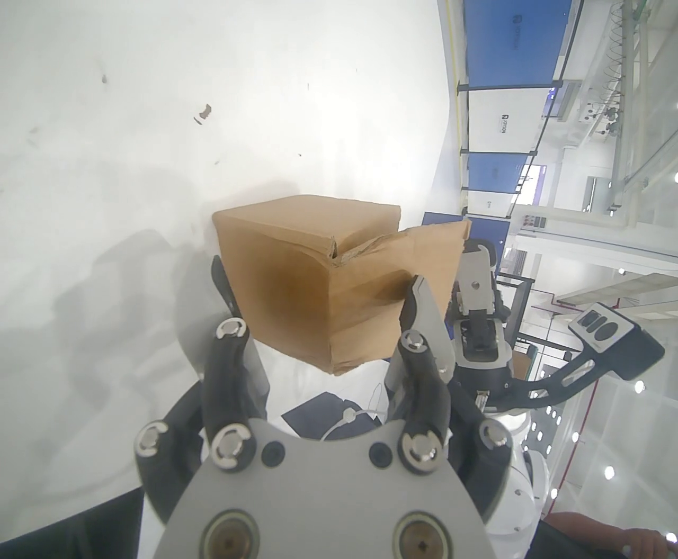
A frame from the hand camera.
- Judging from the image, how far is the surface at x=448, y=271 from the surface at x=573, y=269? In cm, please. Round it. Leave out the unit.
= 716
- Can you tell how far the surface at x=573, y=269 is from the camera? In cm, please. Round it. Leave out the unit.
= 514
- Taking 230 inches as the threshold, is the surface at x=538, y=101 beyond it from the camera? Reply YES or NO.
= NO
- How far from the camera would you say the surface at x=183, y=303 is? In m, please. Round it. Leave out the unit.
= 0.14
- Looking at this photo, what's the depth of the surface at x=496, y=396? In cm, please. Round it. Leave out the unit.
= 22
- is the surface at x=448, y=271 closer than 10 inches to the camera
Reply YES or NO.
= YES
